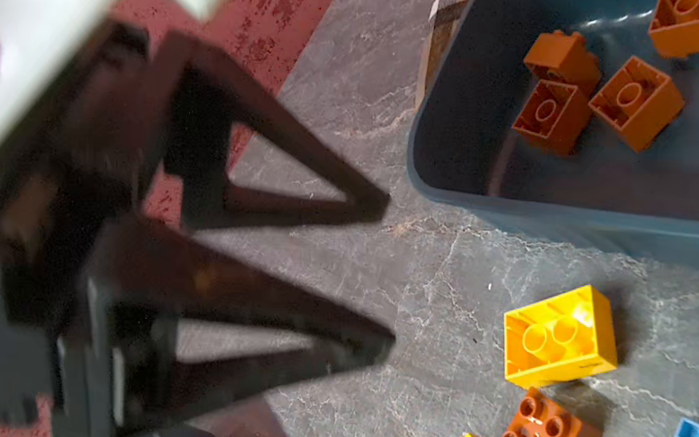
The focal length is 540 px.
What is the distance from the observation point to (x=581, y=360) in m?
0.210

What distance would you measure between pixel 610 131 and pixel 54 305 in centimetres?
25.6

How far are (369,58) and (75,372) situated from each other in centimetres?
47.6

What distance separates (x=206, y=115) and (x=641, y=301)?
0.192 meters

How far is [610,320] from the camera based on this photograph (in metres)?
0.223

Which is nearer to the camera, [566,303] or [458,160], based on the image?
[566,303]

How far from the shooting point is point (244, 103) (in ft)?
0.630

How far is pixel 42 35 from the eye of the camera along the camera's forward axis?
0.445ft

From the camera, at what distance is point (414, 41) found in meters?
0.510

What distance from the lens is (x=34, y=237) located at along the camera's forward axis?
139 millimetres

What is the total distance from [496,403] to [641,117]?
151 millimetres

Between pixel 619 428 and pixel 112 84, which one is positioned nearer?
pixel 112 84

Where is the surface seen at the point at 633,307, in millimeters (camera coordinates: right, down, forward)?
(131, 38, 224)

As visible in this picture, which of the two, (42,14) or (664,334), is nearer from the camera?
(42,14)

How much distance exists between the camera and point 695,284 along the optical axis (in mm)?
205

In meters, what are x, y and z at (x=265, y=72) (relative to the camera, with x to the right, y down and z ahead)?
(-0.103, -0.182, 0.782)

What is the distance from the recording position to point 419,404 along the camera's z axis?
0.989ft

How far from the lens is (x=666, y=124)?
0.791 feet

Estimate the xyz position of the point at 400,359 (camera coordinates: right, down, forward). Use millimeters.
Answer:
(34, 82, 331)

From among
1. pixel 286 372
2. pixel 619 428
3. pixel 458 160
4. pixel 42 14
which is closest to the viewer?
pixel 42 14

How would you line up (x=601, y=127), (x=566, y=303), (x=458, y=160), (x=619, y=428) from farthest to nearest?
(x=458, y=160)
(x=601, y=127)
(x=566, y=303)
(x=619, y=428)

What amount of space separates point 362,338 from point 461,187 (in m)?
0.175

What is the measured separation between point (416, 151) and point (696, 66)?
15.2cm
